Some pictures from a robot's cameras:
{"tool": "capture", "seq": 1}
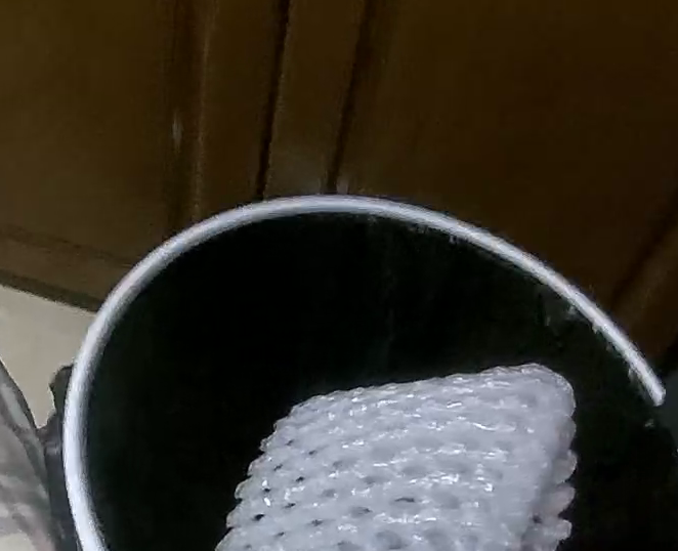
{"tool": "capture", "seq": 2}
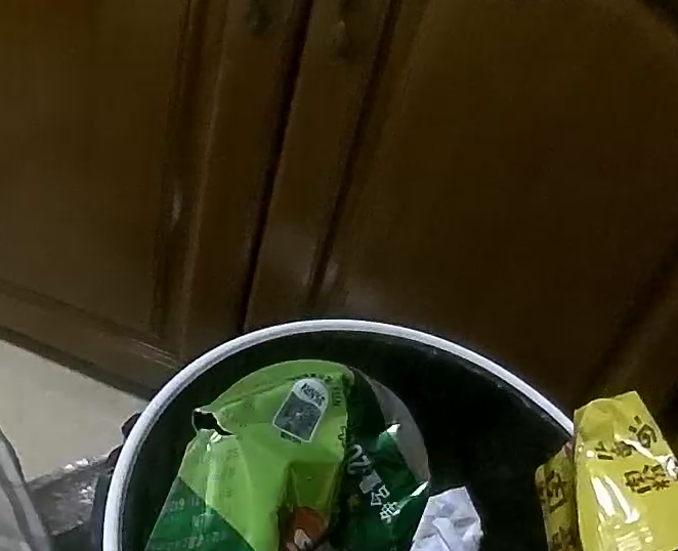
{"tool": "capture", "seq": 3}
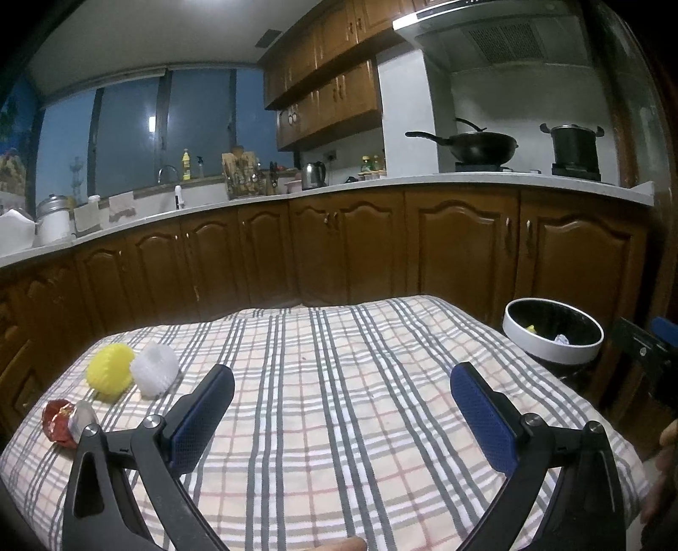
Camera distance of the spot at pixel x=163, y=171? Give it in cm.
Around 143.2 centimeters
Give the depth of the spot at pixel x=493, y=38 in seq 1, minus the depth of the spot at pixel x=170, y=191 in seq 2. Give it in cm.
-15.8 centimeters
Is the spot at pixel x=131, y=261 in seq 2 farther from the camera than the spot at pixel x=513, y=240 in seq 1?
Yep
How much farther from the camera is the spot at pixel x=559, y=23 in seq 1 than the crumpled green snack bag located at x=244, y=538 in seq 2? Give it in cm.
29.8 centimeters
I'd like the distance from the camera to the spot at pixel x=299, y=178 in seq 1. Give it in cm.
Around 57.4 centimeters
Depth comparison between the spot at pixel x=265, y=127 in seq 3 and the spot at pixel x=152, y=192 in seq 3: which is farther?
The spot at pixel x=265, y=127 in seq 3
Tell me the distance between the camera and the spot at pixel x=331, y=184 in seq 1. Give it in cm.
Around 56.2 centimeters
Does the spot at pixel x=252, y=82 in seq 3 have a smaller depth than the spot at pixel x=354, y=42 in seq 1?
Nope
